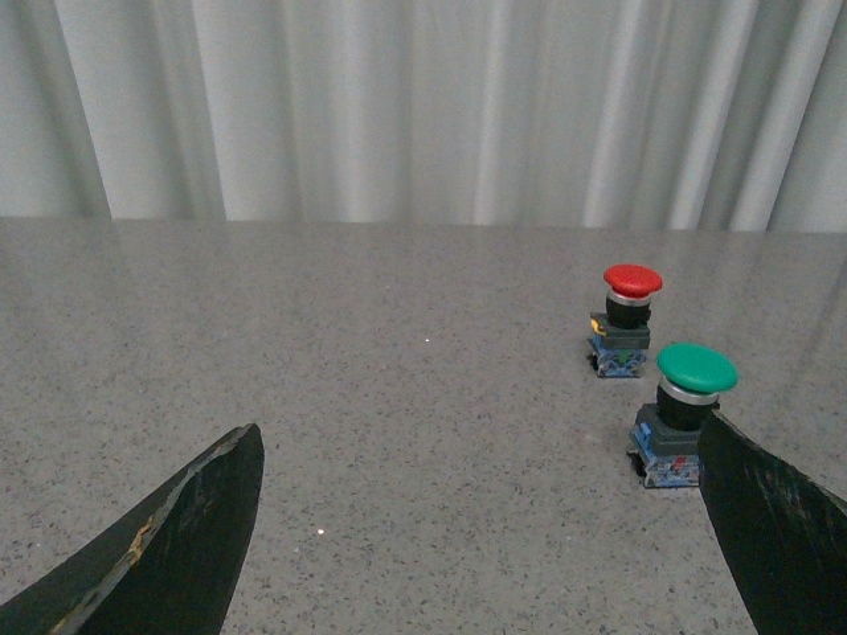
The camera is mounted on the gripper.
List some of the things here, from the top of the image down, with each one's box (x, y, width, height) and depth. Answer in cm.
- red push button: [603, 263, 60, 36], 35.5 cm
- green push button: [656, 343, 82, 51], 26.8 cm

